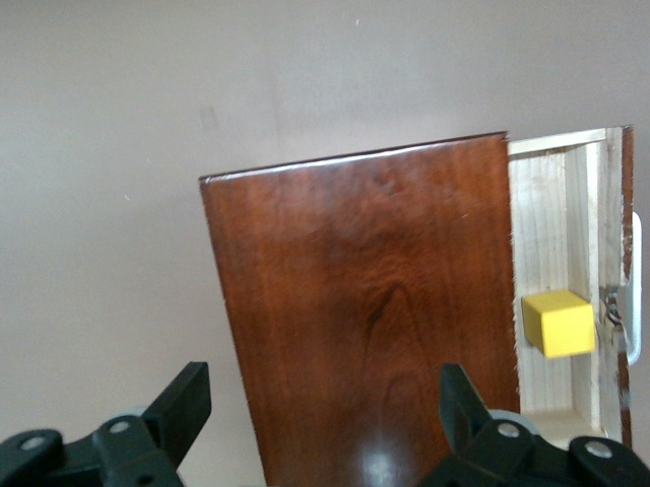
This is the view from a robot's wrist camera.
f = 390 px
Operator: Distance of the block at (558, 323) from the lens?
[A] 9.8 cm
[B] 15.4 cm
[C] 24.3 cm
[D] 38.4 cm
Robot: [D]
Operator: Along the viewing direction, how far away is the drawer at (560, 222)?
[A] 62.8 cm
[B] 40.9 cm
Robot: [B]
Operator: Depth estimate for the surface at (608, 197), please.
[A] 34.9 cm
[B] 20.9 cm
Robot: [A]
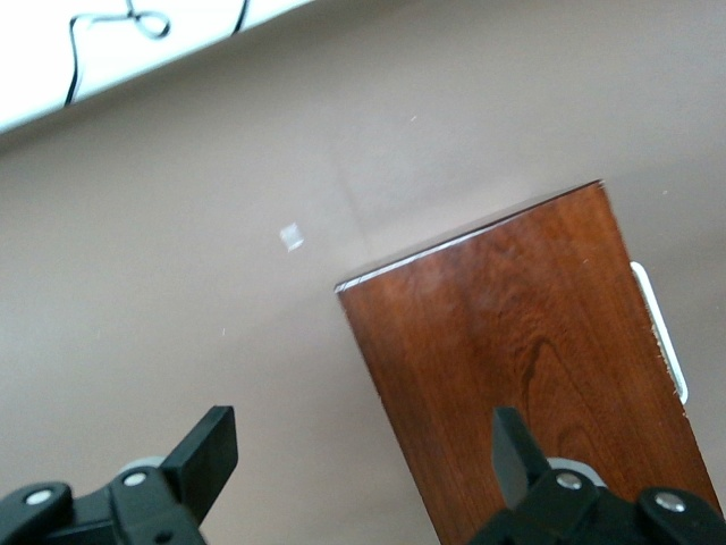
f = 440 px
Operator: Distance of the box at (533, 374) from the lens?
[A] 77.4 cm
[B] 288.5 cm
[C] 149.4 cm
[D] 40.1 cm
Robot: [D]
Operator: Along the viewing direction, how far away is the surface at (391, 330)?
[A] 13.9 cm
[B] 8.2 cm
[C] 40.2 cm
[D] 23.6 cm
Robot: [C]
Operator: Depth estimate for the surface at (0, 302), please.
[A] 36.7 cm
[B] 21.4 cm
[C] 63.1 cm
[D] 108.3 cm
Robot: [C]
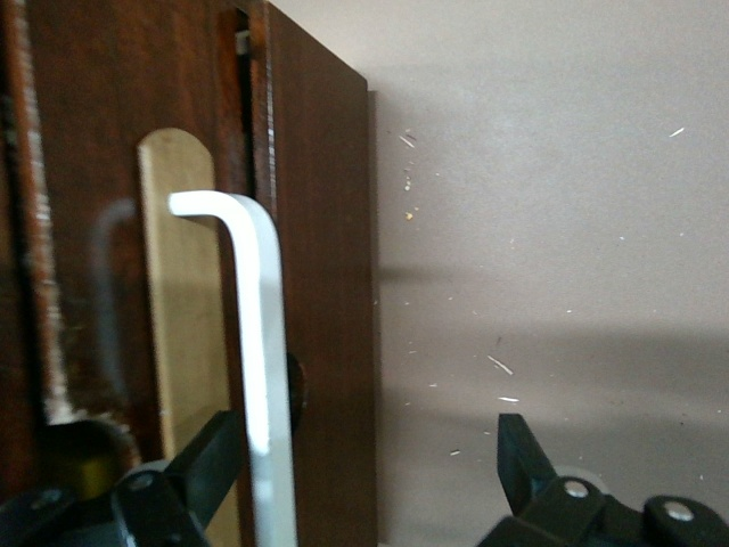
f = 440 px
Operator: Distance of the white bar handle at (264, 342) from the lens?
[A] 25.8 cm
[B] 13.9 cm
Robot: [B]
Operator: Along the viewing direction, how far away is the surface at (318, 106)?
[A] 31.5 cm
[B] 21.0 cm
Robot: [B]
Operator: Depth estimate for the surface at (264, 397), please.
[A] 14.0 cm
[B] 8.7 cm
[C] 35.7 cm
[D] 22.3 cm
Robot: [A]
